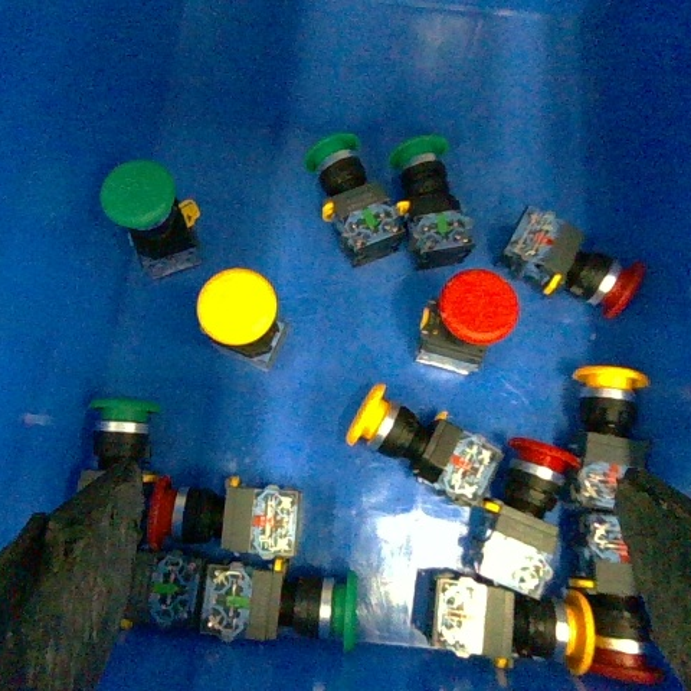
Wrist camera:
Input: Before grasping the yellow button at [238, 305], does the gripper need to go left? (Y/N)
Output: Y
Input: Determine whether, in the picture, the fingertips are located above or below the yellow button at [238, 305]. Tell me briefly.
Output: The fingertips appear below the yellow button at [238, 305] in the picture.
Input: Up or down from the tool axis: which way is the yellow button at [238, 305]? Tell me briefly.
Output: It's down in the gripper's frame.
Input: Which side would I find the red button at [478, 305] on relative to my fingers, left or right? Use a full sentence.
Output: To line up with the red button at [478, 305], the gripper must shift right.
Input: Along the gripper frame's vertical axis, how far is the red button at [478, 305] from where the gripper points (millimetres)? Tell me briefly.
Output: It's 48 mm down in the gripper's frame.
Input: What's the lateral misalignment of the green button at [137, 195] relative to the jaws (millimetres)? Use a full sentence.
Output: The side-to-side move that centers the gripper on the green button at [137, 195] is 100 mm to the left.
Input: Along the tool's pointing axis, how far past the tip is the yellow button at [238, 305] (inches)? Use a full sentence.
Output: The gripper's remaining advance to be level with the yellow button at [238, 305] is 6.7 in.
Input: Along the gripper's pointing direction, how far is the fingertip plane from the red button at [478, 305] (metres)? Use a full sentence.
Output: Only counting the approach direction, the red button at [478, 305] is forward of the fingertip plane by 0.172 m.
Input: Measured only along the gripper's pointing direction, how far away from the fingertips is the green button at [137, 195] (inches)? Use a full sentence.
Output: In the pointing direction, the distance still to close between the jaws and the green button at [137, 195] is 8.2 in.
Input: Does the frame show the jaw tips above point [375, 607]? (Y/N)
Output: Y.
